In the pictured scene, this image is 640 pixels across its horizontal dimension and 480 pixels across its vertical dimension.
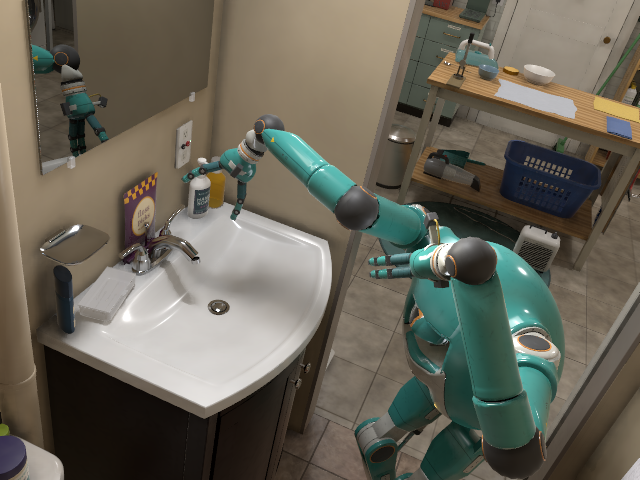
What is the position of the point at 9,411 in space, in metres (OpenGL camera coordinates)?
(-0.638, -0.353, -1.246)

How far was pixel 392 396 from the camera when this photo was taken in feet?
8.427

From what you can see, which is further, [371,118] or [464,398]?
[371,118]

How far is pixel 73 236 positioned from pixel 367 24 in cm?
84.9

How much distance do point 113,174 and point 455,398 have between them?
0.949 meters

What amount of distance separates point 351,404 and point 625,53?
11.873 feet

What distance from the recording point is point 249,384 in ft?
4.301

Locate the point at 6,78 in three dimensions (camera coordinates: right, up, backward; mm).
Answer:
(-520, 268, -1005)

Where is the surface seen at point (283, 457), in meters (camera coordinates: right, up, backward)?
(-0.134, -0.800, -2.229)

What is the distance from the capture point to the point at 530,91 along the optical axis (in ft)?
11.628

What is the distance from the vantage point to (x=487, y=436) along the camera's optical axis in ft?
2.967

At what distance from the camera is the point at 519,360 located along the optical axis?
1142 mm

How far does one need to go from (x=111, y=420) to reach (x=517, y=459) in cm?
94.9

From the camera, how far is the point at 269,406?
1534 millimetres

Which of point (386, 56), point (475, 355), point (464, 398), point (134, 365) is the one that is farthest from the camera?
point (386, 56)

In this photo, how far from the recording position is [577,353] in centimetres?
302.5

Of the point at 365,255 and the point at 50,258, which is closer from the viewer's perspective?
the point at 50,258

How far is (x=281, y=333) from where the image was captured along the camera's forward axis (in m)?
1.493

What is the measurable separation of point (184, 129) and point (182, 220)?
11.02 inches

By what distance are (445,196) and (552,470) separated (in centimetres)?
241.5

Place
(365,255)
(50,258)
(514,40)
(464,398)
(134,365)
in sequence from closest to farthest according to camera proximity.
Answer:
1. (50,258)
2. (134,365)
3. (464,398)
4. (365,255)
5. (514,40)

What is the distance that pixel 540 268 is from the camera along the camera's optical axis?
3524 millimetres

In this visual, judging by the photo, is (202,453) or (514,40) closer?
(202,453)
